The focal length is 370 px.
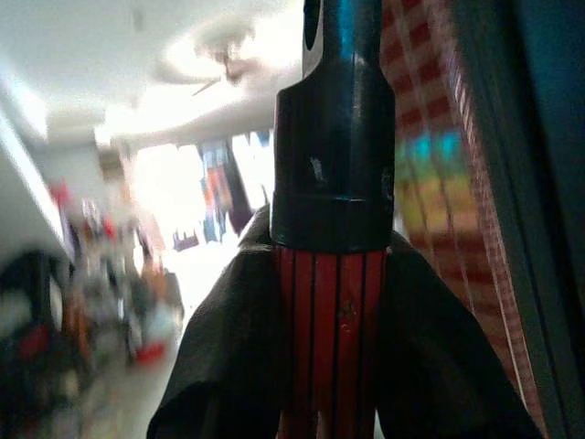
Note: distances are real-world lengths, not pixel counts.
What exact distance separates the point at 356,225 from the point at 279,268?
1.6 centimetres

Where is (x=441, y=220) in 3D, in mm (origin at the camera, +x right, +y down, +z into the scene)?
(210, 4, 539)

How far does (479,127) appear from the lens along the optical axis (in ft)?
1.557

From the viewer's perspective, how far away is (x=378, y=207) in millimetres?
64

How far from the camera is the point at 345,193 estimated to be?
62 millimetres

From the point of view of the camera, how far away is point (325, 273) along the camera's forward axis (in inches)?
2.50

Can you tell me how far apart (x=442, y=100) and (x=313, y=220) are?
48.1 cm

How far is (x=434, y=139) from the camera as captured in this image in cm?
50.5

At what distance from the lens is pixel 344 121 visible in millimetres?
62

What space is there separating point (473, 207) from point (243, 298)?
0.498 metres

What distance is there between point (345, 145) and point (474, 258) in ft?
1.683

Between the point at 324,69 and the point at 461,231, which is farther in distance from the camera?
the point at 461,231

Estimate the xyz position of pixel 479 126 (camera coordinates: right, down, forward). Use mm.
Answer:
(235, -117, 475)

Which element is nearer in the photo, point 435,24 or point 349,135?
point 349,135

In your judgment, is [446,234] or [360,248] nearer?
[360,248]

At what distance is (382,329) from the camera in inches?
2.62

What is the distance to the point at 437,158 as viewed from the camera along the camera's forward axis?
1.680ft

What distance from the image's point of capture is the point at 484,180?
48.8 centimetres

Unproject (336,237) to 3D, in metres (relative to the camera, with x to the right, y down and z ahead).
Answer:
(0.007, 0.003, 0.062)

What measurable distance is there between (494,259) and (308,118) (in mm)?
512
